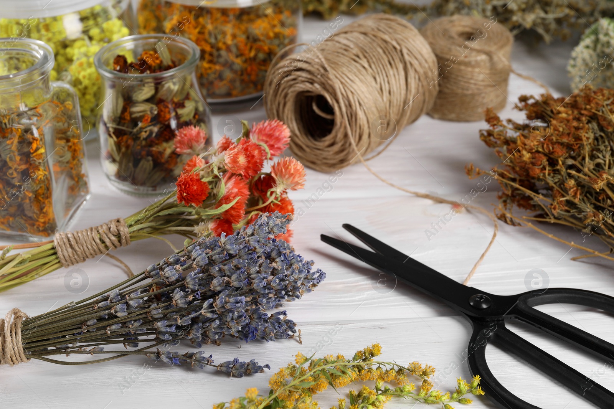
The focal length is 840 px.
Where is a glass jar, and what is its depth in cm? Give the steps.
Position in the image: (148, 109)
Opposite edges: (139, 194), (154, 34)
Size in the image = sqrt((154 - 139)^2 + (194 - 34)^2) = 161 px
Real size: about 9.3 cm
Depth = focal length * real size / size in the image = 840 * 9.3 / 161 = 48.5 cm
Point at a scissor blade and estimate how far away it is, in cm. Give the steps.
Position in the image: (414, 276)
Opposite edges: (321, 236), (486, 314)
Size in the image = sqrt((486 - 321)^2 + (314 - 236)^2) = 183 px
Real size: about 9.2 cm
Depth = focal length * real size / size in the image = 840 * 9.2 / 183 = 42.2 cm
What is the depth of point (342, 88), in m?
0.495
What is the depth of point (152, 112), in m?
0.475
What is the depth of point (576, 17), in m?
0.648
